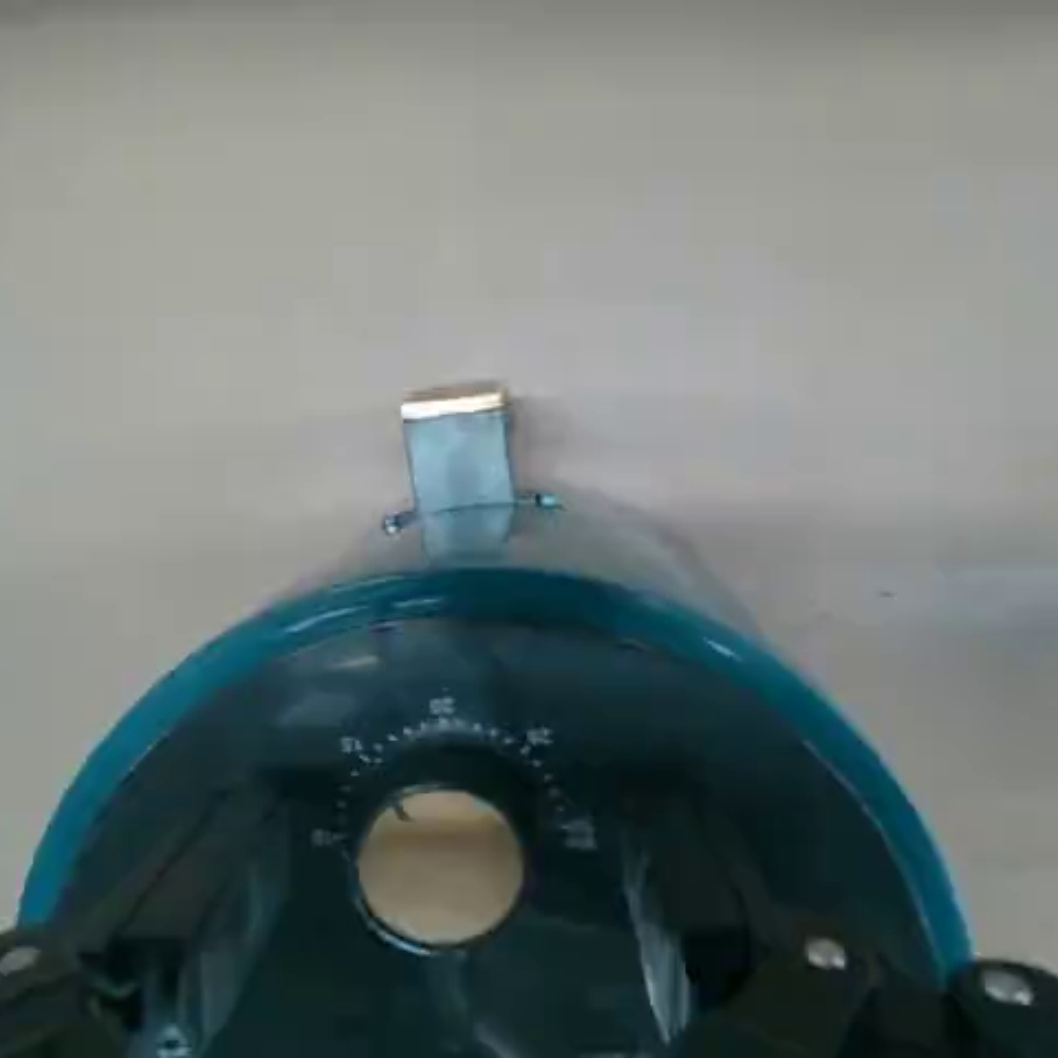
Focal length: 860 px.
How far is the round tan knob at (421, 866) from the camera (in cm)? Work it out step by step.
Actual size ≈ 3.0 cm
Edges: (358, 866), (523, 866)
Size in the image = 523 − 358 = 165 px
Distance from the camera = focal length × actual size ÷ size in the image = 860 × 3.0 ÷ 165 = 15.6 cm
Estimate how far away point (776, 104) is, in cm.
40.5
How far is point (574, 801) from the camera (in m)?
0.17
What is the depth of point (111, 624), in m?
0.45
